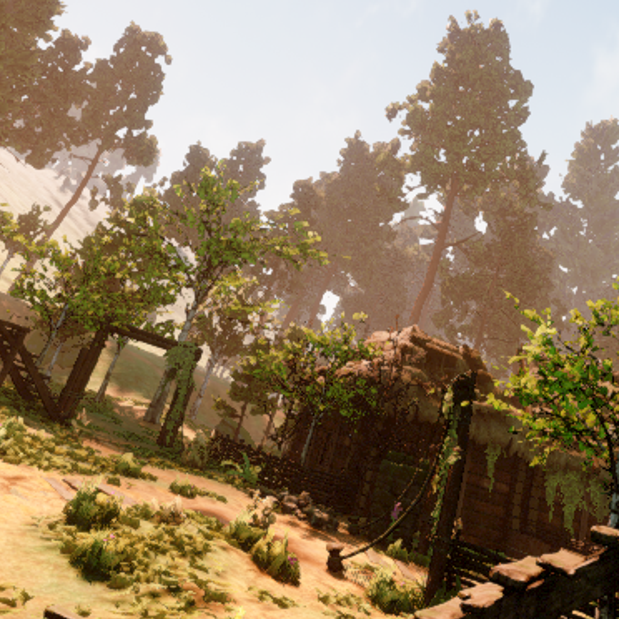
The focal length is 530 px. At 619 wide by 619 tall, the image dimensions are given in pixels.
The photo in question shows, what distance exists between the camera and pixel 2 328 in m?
15.1

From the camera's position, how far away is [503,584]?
4.10 meters

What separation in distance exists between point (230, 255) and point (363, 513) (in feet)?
40.7

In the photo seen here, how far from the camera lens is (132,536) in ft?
23.9

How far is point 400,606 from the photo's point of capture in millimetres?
8240

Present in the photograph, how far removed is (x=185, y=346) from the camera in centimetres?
2079

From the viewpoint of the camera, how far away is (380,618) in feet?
24.9

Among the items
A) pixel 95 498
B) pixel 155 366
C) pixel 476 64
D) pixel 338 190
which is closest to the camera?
pixel 95 498

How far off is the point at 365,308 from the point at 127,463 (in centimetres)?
5824

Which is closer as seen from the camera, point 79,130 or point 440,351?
point 440,351

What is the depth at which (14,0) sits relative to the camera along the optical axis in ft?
144

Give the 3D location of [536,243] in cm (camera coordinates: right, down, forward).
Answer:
(2811, -834, 6363)

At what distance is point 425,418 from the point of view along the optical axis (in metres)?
17.2

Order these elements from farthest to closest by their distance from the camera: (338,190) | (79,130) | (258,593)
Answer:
(338,190) > (79,130) > (258,593)

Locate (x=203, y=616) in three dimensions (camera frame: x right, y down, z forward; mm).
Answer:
(-1012, 2959, 5764)

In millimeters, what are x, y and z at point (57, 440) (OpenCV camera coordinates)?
(-5701, 2857, 12993)

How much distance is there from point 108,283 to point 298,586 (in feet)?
109

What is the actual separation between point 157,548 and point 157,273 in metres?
25.2

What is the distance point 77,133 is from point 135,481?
161 ft

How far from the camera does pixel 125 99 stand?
52571 millimetres

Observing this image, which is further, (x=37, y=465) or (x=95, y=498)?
(x=37, y=465)

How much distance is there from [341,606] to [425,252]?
73.9m

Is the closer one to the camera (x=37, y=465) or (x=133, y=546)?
(x=133, y=546)
